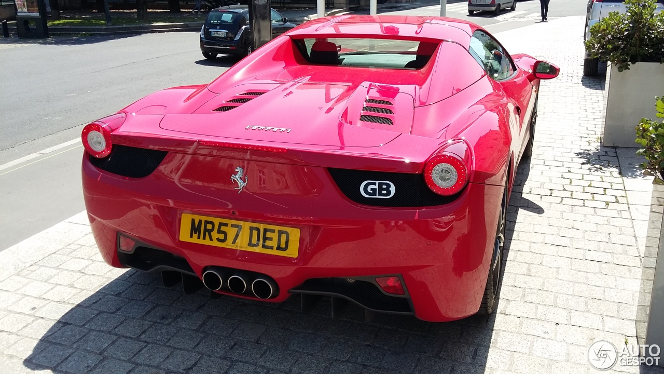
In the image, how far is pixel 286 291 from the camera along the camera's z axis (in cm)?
277

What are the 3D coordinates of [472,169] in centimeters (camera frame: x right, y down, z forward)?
(60, -8, 260)

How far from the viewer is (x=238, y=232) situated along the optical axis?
107 inches

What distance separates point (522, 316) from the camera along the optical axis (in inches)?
133

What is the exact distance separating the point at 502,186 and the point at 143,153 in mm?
1746

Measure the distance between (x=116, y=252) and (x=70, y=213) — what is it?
2131 mm

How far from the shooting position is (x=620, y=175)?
227 inches

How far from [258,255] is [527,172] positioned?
3883 mm

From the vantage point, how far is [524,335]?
3.19 meters

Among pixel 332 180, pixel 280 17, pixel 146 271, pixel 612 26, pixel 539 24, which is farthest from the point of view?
pixel 539 24

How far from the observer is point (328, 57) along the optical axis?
4.13m

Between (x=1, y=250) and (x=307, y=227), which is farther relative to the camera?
(x=1, y=250)

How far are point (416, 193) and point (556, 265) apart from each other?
1873 mm

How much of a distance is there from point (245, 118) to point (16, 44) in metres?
19.6

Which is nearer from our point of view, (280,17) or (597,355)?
(597,355)

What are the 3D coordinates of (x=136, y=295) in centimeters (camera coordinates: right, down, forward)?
(-116, 64, 362)

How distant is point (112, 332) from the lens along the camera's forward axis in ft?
10.6

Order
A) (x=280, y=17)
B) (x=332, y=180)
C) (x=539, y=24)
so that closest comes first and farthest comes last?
(x=332, y=180) → (x=280, y=17) → (x=539, y=24)

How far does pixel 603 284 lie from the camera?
372cm

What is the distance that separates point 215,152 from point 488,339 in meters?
1.69

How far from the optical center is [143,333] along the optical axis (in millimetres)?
3217

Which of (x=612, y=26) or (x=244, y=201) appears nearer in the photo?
(x=244, y=201)

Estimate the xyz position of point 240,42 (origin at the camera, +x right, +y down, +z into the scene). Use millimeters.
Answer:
(-2310, -3653, 15523)
